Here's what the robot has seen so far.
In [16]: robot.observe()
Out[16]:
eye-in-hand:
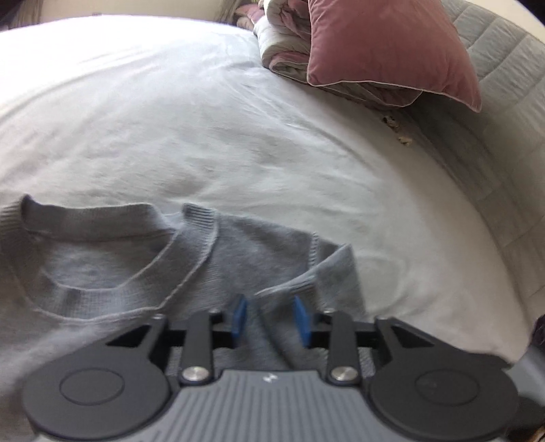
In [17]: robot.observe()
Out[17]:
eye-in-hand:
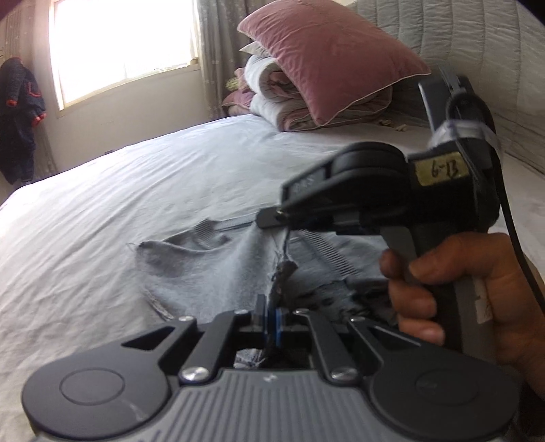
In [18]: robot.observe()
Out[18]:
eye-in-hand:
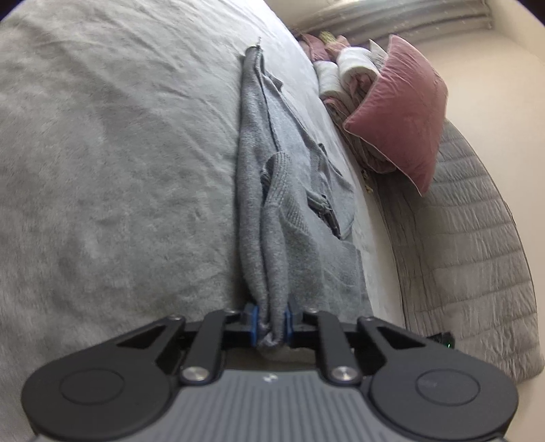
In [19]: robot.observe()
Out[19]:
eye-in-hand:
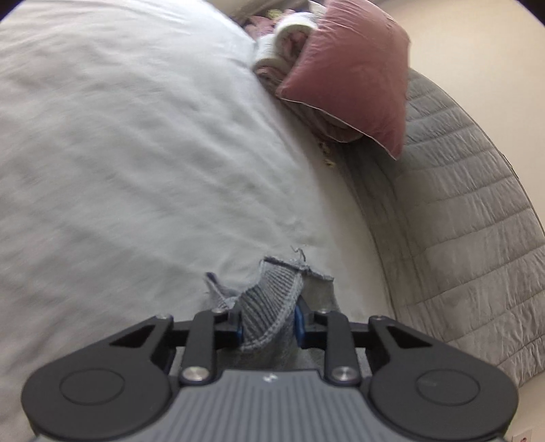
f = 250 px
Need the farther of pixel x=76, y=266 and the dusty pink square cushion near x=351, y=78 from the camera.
dusty pink square cushion near x=351, y=78
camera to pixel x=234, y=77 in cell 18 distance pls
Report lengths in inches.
8.9
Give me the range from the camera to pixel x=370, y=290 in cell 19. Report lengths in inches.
21.9
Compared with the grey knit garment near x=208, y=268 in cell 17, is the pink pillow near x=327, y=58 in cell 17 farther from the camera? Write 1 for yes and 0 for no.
1
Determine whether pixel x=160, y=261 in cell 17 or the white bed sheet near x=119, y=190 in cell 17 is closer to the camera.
pixel x=160, y=261 in cell 17
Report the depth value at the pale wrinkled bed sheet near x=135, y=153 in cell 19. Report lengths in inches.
7.9
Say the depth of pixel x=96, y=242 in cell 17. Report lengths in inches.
13.0
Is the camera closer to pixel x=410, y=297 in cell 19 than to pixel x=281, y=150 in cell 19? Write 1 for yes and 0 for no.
0
